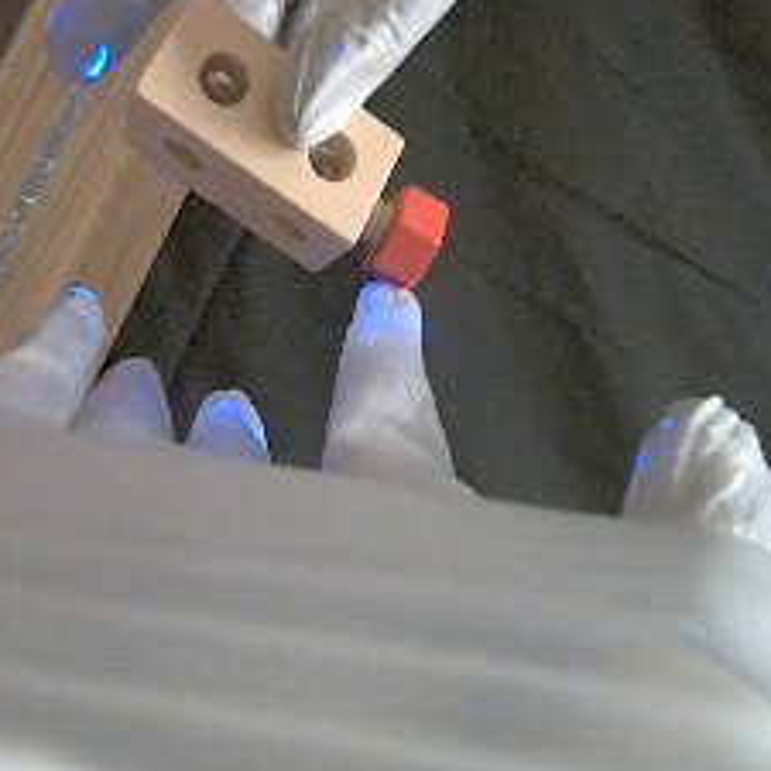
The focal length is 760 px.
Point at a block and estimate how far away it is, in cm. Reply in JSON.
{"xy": [268, 135], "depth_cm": 17.7}
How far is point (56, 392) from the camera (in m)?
0.122
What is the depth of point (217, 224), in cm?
59.4
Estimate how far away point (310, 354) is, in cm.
59.3
